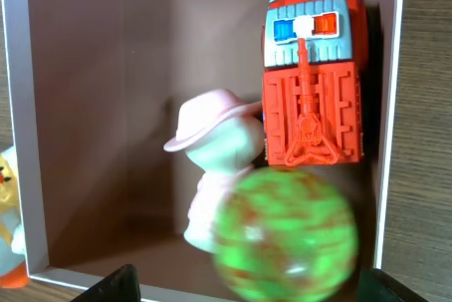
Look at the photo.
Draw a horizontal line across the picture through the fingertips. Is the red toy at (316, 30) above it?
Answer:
Yes.
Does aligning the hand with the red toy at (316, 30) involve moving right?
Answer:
yes
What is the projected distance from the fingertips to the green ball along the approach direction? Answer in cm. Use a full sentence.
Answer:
Measured along the approach axis, the fingertips are short of the green ball by 4.1 cm.
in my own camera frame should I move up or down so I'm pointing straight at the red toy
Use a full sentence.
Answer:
In the camera picture, the jaws need to travel toward the red toy by going up.
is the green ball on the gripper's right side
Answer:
yes
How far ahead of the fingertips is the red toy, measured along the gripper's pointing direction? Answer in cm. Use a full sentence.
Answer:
The forward distance from the fingertips along the approach axis to the red toy is 8.5 cm.
